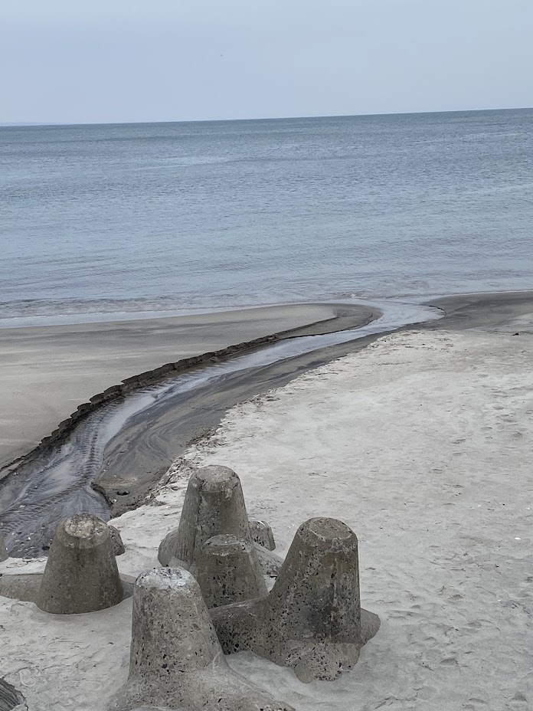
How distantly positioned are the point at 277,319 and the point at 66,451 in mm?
6066

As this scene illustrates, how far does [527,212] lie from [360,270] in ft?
37.0

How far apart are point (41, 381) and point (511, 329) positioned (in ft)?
23.9

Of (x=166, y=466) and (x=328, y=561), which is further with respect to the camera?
(x=166, y=466)

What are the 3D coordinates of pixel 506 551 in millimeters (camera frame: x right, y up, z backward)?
(1749, -1425, -5527)

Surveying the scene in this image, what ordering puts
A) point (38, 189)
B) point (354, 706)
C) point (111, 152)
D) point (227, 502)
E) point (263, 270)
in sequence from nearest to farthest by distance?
point (354, 706) < point (227, 502) < point (263, 270) < point (38, 189) < point (111, 152)

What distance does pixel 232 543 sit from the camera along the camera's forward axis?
455 cm

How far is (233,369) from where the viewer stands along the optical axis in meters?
10.6

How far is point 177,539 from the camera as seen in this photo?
5.17m

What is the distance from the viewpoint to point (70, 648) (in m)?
4.33

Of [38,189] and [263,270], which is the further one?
[38,189]

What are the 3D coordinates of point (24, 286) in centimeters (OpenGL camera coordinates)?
(-543, 154, -1705)

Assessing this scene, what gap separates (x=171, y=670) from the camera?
3807mm

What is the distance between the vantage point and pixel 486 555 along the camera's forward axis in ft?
18.0

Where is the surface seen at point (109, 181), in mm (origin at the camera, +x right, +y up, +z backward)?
(-8943, 9857, -43125)

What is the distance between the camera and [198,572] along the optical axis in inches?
180

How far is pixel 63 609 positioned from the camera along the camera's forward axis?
4.68 m

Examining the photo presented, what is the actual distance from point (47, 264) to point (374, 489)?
49.3ft

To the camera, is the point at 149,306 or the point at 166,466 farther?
the point at 149,306

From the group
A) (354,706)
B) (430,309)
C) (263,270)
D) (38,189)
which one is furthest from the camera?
(38,189)

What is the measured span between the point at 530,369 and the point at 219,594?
20.8 ft

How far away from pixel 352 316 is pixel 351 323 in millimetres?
570

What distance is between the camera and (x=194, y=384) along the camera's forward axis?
9984 mm
